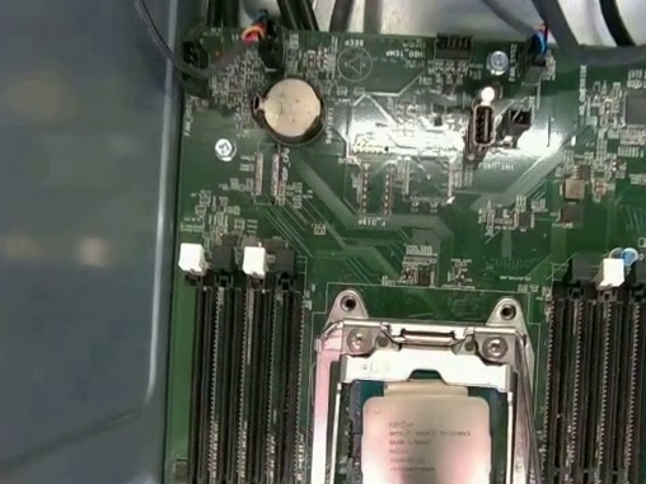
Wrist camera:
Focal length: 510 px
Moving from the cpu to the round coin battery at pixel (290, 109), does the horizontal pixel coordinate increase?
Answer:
no
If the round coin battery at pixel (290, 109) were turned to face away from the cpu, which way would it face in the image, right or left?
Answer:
left
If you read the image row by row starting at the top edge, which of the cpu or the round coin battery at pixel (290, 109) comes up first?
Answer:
the round coin battery
